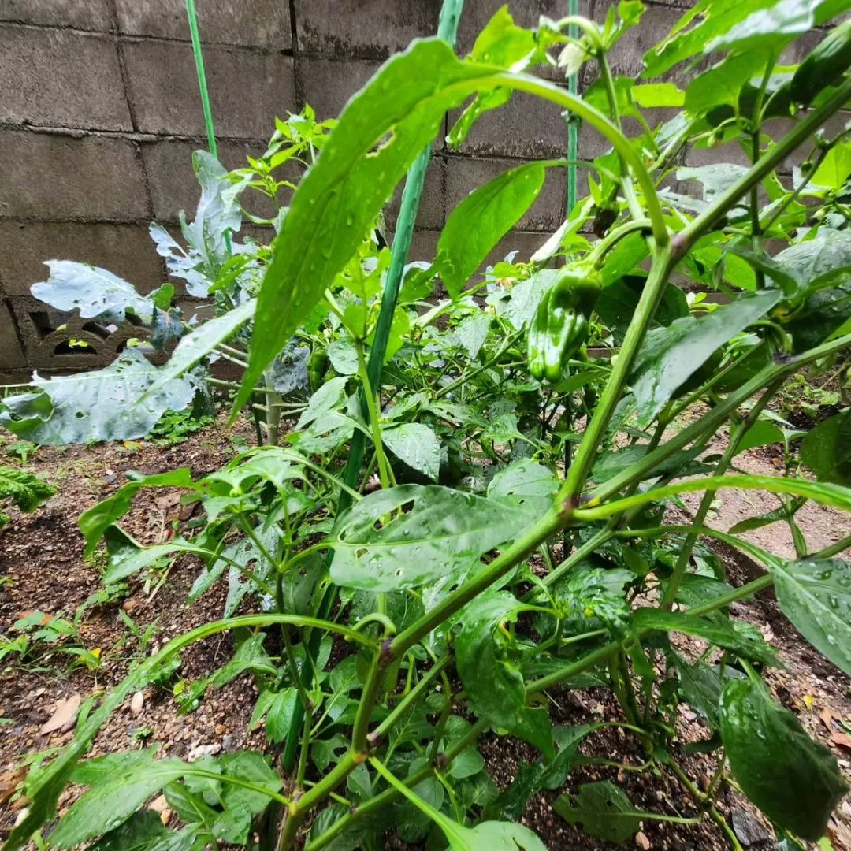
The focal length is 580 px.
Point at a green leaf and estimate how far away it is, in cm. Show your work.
Position in the image: (352, 187)
Edges: (235, 406), (444, 43)
Apparent size = sqrt((444 - 235)^2 + (406 - 43)^2) = 419 px
Actual size ≈ 14.1 cm
Distance from the camera = focal length * actual size / apparent size = 580 * 14.1 / 419 = 19.5 cm
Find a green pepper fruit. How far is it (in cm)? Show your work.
Position in the image: (562, 321)
Edges: (538, 379), (585, 264)
Apparent size = sqrt((585 - 538)^2 + (379 - 264)^2) = 124 px
Actual size ≈ 6.3 cm
Distance from the camera = focal length * actual size / apparent size = 580 * 6.3 / 124 = 29.5 cm
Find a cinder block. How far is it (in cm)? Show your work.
Position in the image: (227, 85)
Edges: (130, 82), (294, 97)
Apparent size = sqrt((294 - 130)^2 + (97 - 82)^2) = 165 px
Actual size ≈ 35.8 cm
Distance from the camera = focal length * actual size / apparent size = 580 * 35.8 / 165 = 125.8 cm
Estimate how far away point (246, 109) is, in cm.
128.4
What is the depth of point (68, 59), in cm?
119.6
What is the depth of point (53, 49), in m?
1.182
